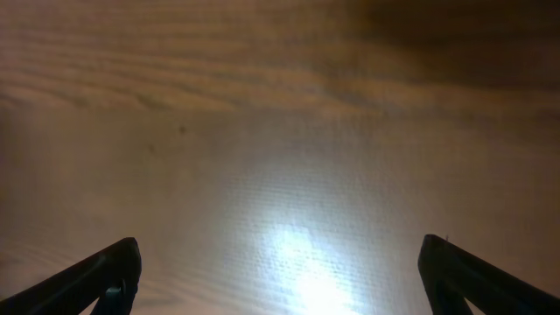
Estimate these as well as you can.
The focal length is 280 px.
Q: i need the depth for pixel x=523, y=153
Round it. Tell me briefly.
A: Approximately 0.18 m.
Q: i need the depth for pixel x=286, y=73
Round it. Tell me briefly.
A: Approximately 0.21 m.
Q: i need the depth for pixel x=403, y=215
Round it. Tell me briefly.
A: Approximately 0.20 m.
Q: i need the depth for pixel x=188, y=134
Round it. Tell me briefly.
A: Approximately 0.24 m.
Q: i need the depth for pixel x=467, y=196
Round it. Tell me briefly.
A: Approximately 0.19 m.
Q: i need the depth for pixel x=132, y=241
Round it. Tell me briefly.
A: Approximately 0.09 m.
Q: From the camera, how far is pixel x=465, y=202? Round it. Tell me briefly.
A: Depth: 0.19 m.
